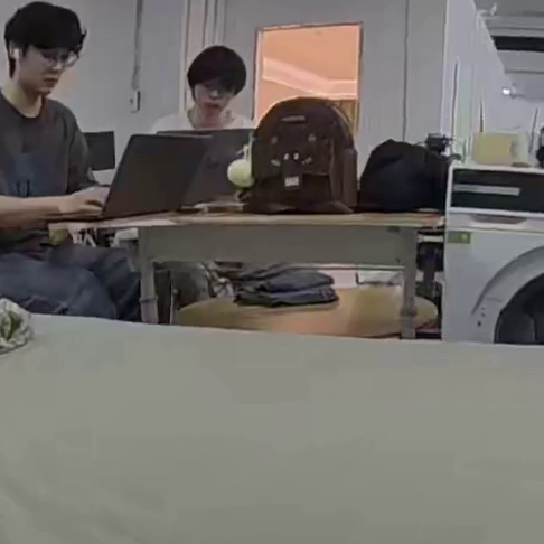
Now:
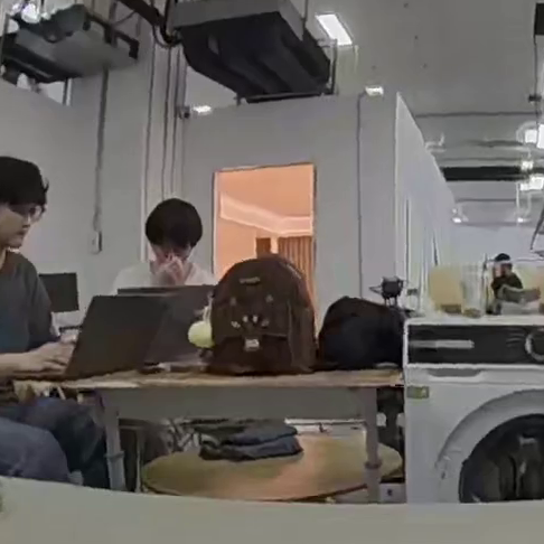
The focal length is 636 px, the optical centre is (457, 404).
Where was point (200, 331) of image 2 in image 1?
[240, 169]
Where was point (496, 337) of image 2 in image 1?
[543, 187]
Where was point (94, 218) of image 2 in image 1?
[133, 77]
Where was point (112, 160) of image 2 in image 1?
[152, 19]
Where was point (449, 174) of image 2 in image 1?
[500, 42]
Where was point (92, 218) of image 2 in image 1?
[131, 77]
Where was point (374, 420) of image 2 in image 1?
[412, 273]
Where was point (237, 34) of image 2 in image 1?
out of view
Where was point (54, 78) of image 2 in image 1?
out of view
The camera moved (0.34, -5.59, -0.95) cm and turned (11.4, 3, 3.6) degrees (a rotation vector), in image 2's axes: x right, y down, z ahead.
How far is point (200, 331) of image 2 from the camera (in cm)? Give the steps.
Same point in image 1: (240, 169)
Lens distortion: too large to triangulate
Estimated depth ≈ 133.5 cm
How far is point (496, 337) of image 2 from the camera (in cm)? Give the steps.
Same point in image 1: (543, 187)
Lens distortion: too large to triangulate
Estimated depth ≈ 133.3 cm
